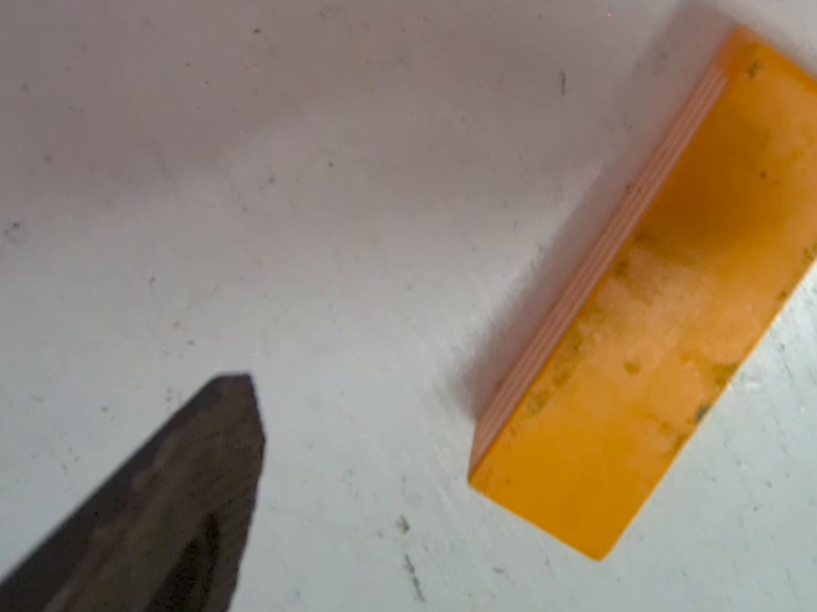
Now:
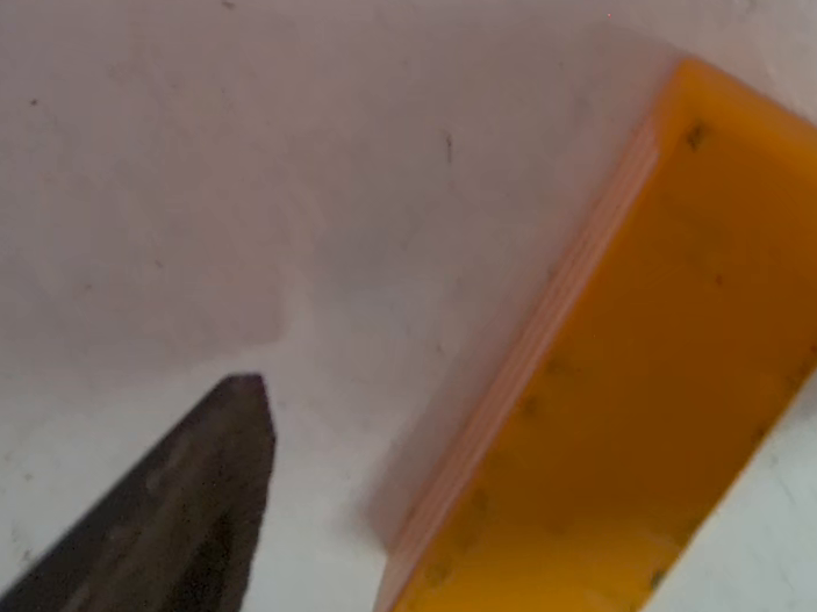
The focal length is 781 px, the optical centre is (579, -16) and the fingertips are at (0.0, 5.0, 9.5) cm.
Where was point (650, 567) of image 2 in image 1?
[697, 403]
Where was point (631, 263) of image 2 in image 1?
[700, 160]
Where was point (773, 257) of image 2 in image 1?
[798, 161]
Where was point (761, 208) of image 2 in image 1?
[792, 125]
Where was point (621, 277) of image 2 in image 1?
[692, 171]
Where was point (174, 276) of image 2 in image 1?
[341, 173]
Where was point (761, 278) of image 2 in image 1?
[789, 176]
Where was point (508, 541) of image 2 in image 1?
[593, 378]
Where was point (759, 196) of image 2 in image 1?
[791, 116]
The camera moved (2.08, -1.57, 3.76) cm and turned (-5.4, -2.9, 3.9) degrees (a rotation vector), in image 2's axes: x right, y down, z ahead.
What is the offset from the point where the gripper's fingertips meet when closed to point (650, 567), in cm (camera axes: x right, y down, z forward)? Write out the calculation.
Same point in image 1: (697, 403)
Lens distortion: small
Corrected for the turn = (697, 403) rotated by (5.4, 2.9, -3.9) degrees = (757, 306)
Disparity in y = 306 − 567 = -261 px
Pixels from centre = 306 − (-16) = 322 px
Depth = (focal length × move down − pixels from centre × move ahead) ÷ disparity = (781 × (-1.57) − 322 × 3.76) ÷ (-261) = (-1226.17 − 1210.72) ÷ (-261) = -2436.89 ÷ (-261) = 9.3 cm
Right of the camera ≈ 0.8 cm
Down from the camera ≈ 6.5 cm
From the fingertips = (right, down, depth) − fingertips = (0.8, 6.5, 9.3) − (0.0, 5.0, 9.5) = (0.8, 1.5, -0.2) cm
Between the fingers? maybe
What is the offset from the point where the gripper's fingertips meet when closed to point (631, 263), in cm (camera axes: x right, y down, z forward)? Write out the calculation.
Same point in image 1: (700, 160)
Lens distortion: small
Corrected for the turn = (700, 160) rotated by (5.4, 2.9, -3.9) degrees = (748, 76)
Disparity in y = 76 − 263 = -187 px
Pixels from centre = 76 − (-16) = 92 px
Depth = (focal length × move down − pixels from centre × move ahead) ÷ disparity = (781 × (-1.57) − 92 × 3.76) ÷ (-187) = (-1226.17 − 345.92) ÷ (-187) = -1572.09 ÷ (-187) = 8.4 cm
Right of the camera ≈ 0.6 cm
Down from the camera ≈ 2.8 cm
From the fingertips = (right, down, depth) − fingertips = (0.6, 2.8, 8.4) − (0.0, 5.0, 9.5) = (0.6, -2.2, -1.1) cm
Between the fingers? no
